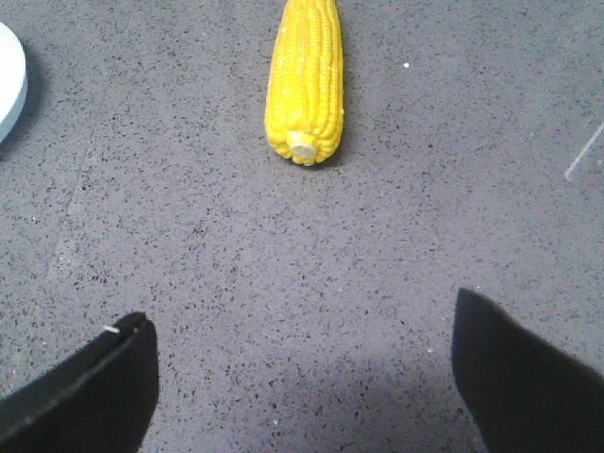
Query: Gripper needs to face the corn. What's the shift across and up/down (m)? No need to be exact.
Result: left: 0.00, up: 0.04
